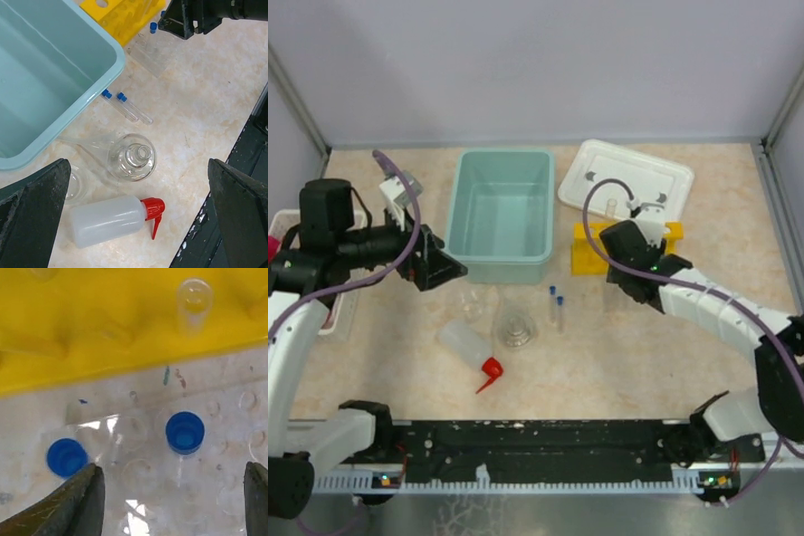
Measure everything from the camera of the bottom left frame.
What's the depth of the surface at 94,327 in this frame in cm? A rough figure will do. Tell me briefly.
Somewhere near 22 cm.
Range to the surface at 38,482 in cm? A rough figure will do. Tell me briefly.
24 cm or so.
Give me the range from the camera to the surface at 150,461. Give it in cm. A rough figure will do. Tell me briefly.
It's roughly 23 cm from the lens.
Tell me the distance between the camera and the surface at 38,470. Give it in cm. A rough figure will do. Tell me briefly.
24 cm, roughly.
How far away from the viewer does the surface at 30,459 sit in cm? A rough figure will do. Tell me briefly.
It's 24 cm away.
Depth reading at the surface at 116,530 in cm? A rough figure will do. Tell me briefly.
Looks like 23 cm.
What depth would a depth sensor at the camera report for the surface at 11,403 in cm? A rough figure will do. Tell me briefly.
24 cm.
